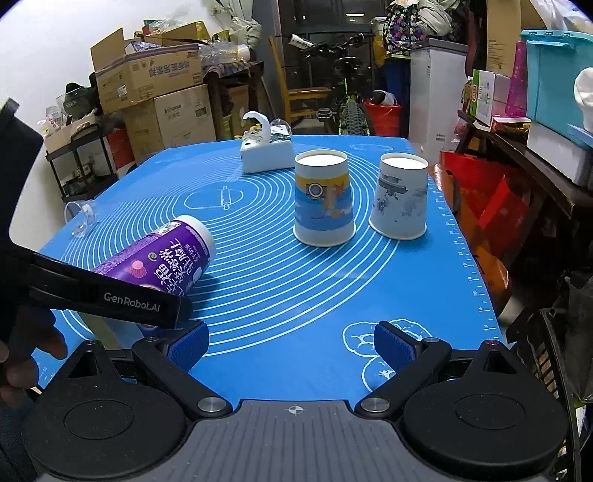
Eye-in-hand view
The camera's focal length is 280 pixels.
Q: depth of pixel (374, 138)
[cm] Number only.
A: 56.8
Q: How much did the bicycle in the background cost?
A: The photo can't tell us what the bicycle cost.
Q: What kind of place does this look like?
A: It looks like a cluttered indoor room with cardboard boxes and stored belongings around a table.
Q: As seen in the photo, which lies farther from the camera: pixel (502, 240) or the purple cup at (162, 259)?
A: pixel (502, 240)
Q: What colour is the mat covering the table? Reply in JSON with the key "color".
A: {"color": "blue"}
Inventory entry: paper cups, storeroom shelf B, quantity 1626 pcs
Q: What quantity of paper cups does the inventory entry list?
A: 1626 pcs
